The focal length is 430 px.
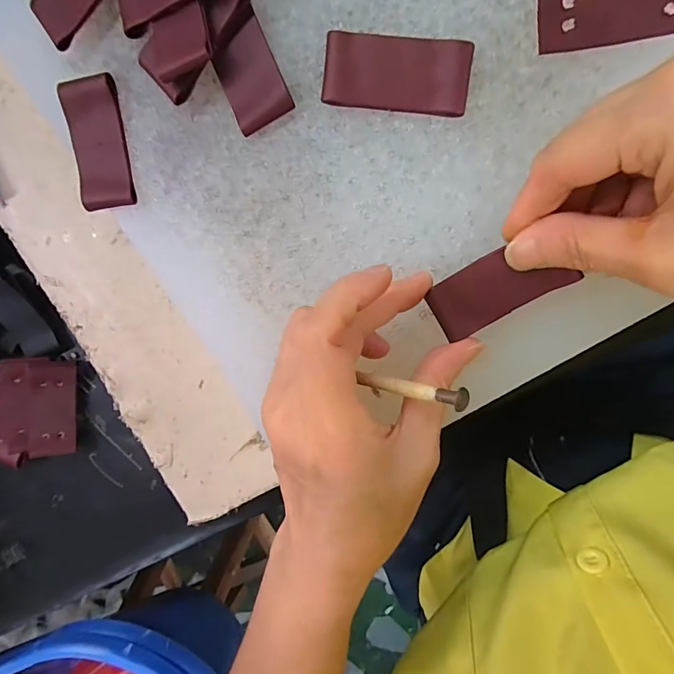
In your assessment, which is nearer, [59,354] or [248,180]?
[248,180]

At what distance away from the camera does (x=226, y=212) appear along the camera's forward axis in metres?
0.21

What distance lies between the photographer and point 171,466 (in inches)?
10.31

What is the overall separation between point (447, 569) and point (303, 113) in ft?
1.03

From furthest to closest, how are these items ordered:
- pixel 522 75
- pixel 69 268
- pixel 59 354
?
pixel 59 354 > pixel 69 268 > pixel 522 75

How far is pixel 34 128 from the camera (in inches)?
9.75

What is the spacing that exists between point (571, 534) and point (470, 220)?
16.2cm

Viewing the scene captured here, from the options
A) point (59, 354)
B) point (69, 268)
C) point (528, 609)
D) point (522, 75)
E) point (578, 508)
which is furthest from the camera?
point (59, 354)

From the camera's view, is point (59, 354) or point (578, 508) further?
point (59, 354)

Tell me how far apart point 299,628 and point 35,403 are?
22.1 centimetres

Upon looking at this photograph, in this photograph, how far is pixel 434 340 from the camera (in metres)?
0.20

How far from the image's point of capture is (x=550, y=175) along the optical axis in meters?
0.15

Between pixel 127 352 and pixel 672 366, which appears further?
pixel 672 366

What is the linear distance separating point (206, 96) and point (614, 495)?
281 millimetres

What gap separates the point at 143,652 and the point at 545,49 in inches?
19.34

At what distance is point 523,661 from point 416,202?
205 mm

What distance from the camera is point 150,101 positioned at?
20.9cm

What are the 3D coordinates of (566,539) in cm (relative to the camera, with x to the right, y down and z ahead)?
(11.4, 10.0, 21.3)

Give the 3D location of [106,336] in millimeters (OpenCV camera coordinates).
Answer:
(-138, 0, 257)

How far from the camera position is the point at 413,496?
173 mm

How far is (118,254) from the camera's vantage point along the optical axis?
0.25 metres

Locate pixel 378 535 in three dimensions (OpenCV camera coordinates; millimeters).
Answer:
(16, 77, 167)

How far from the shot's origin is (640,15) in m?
0.17
